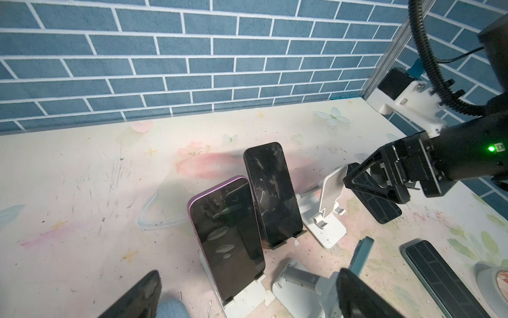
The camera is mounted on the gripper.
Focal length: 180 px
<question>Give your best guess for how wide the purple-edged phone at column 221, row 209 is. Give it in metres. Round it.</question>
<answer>0.07</answer>
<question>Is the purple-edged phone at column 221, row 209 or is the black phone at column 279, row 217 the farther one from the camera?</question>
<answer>black phone</answer>
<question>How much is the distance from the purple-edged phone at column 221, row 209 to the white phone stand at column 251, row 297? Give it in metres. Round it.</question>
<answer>0.17</answer>
